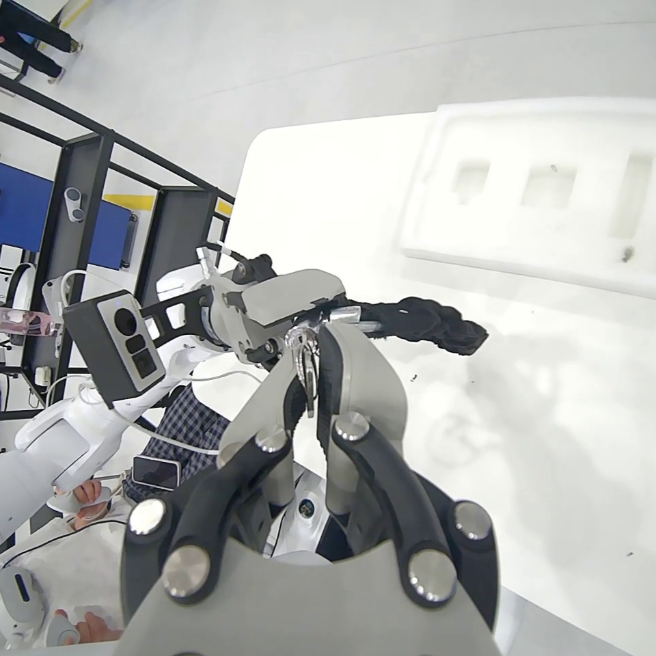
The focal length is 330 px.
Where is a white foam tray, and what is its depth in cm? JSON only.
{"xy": [572, 110], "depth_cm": 34.7}
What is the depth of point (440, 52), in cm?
105.8
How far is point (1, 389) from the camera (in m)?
3.891
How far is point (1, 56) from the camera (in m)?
3.393
